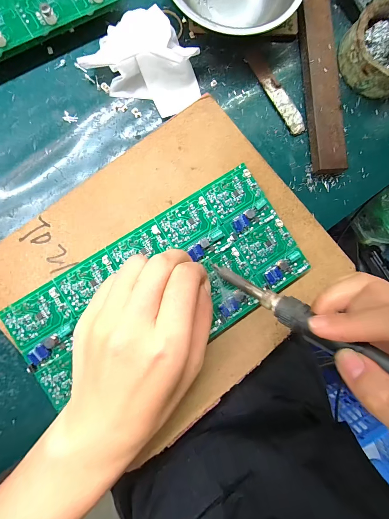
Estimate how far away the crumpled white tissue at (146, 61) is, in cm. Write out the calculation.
Endpoints: (109, 26), (190, 106)
Physical span ≈ 10.5 cm
Span in the image = √((190 - 109)² + (106 - 26)²) = 114 px
Focal length ≈ 260 px
Distance = focal length × physical span / span in the image = 260 × 10.5 / 114 = 23.9 cm
